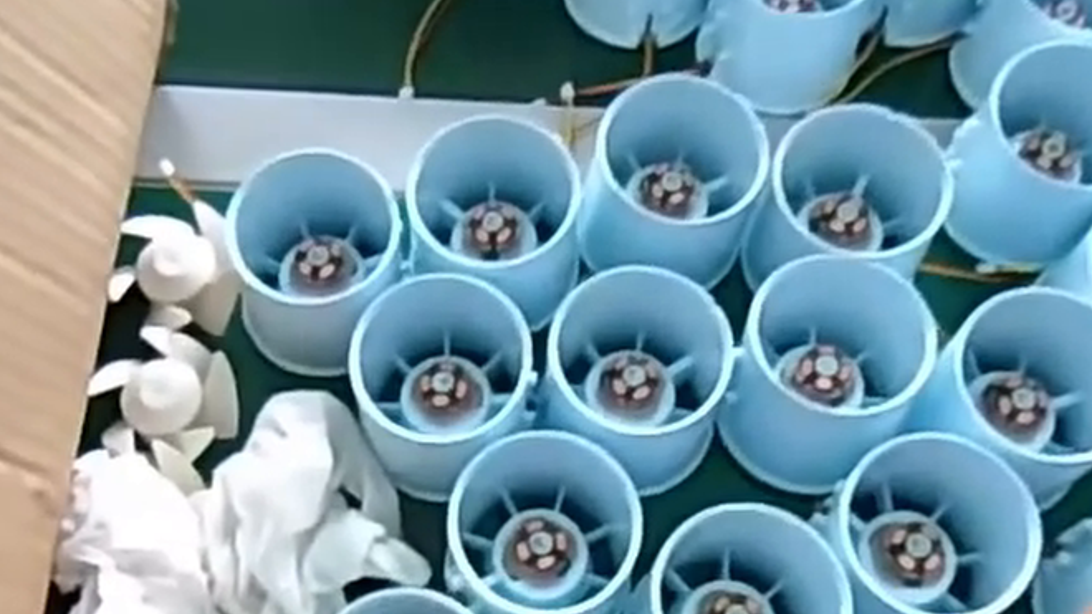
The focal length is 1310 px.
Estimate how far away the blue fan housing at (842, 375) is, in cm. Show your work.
Edges: (863, 258), (798, 494)
Actual size ≈ 7.1 cm
Size in the image = √((863 − 798)² + (494 − 258)²) = 245 px
Distance = focal length × actual size ÷ size in the image = 1310 × 7.1 ÷ 245 = 38.0 cm
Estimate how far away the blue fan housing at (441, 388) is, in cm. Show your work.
Edges: (439, 273), (439, 502)
Actual size ≈ 6.9 cm
Size in the image = 502 − 273 = 229 px
Distance = focal length × actual size ÷ size in the image = 1310 × 6.9 ÷ 229 = 39.5 cm
